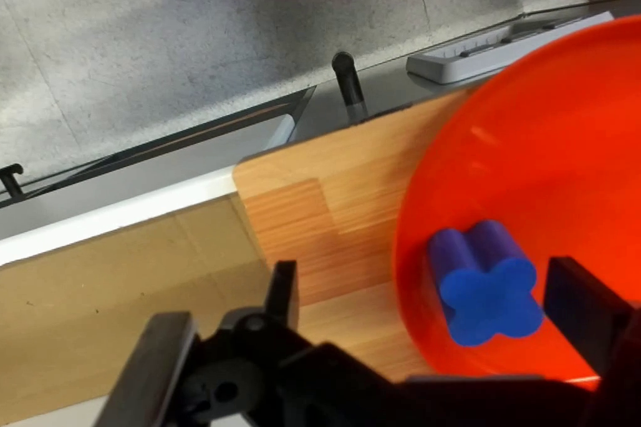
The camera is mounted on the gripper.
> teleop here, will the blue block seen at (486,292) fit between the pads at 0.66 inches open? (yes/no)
No.
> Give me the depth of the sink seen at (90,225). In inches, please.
9.0 inches.
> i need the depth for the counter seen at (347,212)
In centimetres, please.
20.9 centimetres.
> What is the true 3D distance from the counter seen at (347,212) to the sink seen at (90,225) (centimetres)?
12.9 centimetres.
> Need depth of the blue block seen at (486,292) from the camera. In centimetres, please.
17.4 centimetres.
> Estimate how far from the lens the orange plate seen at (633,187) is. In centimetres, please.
19.4 centimetres.
